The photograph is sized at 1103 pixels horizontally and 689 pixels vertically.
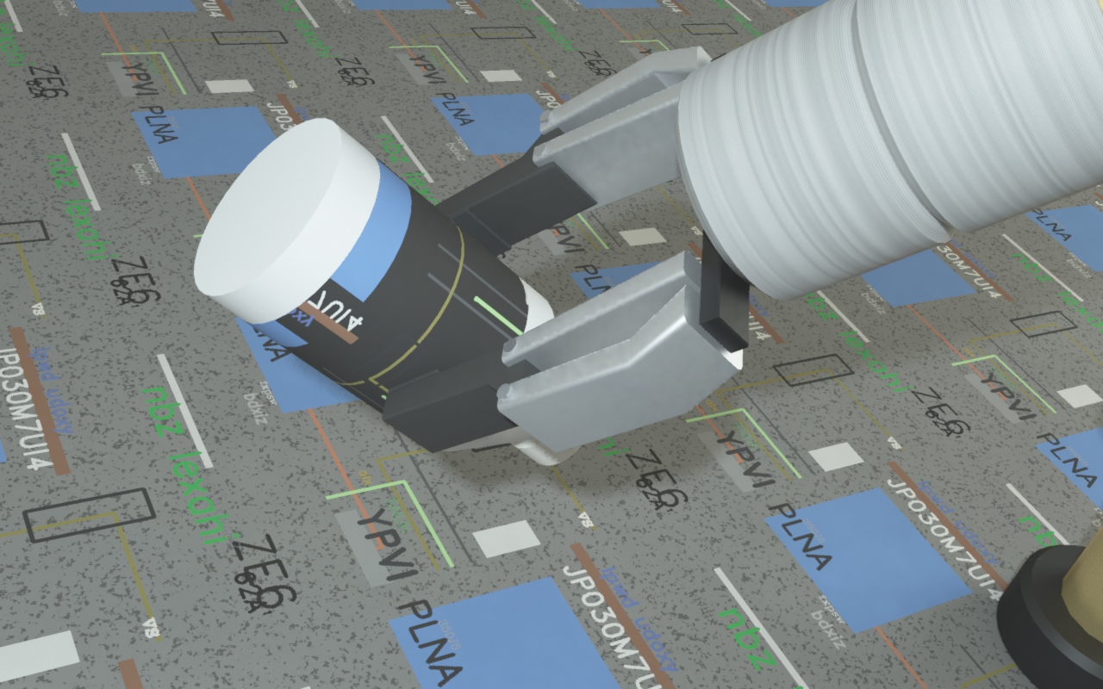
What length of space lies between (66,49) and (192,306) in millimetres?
292

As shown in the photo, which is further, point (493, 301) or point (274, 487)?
point (274, 487)

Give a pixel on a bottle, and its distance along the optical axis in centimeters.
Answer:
[360, 272], 35.2 centimeters

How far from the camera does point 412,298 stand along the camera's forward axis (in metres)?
0.36

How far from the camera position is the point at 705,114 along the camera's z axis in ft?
1.02

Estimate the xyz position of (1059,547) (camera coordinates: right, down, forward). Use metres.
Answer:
(0.267, 0.107, 0.668)

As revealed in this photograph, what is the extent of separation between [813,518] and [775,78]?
1.422 ft

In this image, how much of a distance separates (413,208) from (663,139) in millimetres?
75

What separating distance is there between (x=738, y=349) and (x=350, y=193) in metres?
0.12

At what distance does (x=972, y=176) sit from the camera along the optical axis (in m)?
0.28

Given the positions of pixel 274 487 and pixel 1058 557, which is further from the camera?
pixel 1058 557

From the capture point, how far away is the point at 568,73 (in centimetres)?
104.2

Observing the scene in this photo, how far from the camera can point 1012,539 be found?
71.9cm

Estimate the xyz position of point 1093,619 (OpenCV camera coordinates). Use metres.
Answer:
(0.264, 0.134, 0.619)

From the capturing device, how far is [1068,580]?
638 mm

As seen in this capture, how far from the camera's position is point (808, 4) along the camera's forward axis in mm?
1291

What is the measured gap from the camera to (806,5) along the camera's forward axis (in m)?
1.29

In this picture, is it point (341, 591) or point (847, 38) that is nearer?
point (847, 38)
